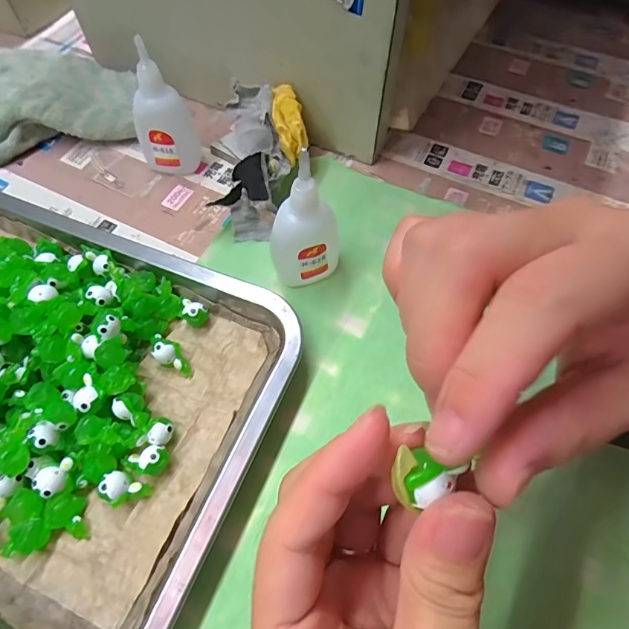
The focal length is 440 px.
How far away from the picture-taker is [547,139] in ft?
1.185

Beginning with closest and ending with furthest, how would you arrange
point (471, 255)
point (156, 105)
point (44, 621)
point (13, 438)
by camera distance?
point (471, 255)
point (44, 621)
point (13, 438)
point (156, 105)

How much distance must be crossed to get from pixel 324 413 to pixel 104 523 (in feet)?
0.415

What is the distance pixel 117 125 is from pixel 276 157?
139mm

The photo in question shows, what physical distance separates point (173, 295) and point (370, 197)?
164mm

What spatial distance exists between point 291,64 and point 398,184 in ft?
0.384

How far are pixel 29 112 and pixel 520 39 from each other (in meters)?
0.437

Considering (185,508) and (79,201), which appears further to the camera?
(79,201)

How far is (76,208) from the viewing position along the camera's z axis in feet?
1.099

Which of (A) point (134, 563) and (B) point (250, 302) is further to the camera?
(B) point (250, 302)

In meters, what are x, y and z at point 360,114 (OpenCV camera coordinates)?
(0.034, -0.146, 0.324)

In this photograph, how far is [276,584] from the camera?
0.116 meters

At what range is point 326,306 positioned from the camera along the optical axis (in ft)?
0.952

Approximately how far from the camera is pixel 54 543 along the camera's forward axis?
221 millimetres

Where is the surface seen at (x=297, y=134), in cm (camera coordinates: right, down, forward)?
(-1.2, -12.8, 31.6)

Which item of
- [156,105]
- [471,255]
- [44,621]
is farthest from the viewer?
[156,105]

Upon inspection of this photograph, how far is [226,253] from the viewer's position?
315 millimetres

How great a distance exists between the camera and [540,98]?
0.384m

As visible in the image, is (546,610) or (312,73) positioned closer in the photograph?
(546,610)

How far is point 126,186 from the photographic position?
1.136ft

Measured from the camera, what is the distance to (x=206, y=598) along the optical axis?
21.1 cm

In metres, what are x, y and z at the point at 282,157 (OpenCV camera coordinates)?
(-0.024, -0.115, 0.324)

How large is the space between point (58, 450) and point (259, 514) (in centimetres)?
11.0
